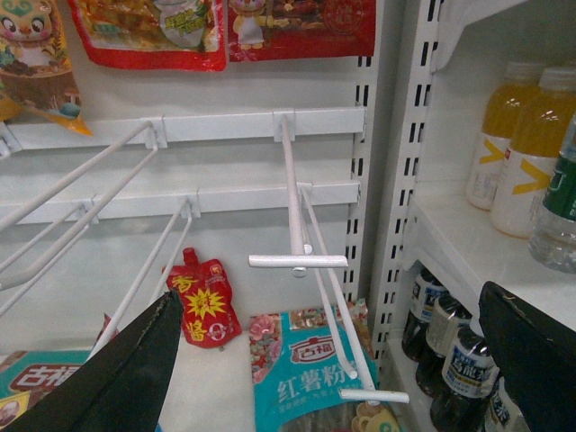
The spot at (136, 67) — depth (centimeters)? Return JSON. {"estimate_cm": 38.1}
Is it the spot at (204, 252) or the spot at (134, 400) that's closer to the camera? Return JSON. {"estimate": "spot at (134, 400)"}
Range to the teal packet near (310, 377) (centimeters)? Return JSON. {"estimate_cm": 49.7}
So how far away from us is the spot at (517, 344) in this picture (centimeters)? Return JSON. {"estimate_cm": 8.6}
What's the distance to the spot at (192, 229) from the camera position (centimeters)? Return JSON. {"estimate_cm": 52.1}
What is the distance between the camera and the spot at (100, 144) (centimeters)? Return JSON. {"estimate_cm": 41.5}
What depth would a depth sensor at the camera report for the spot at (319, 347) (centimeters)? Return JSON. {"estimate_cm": 54.1}
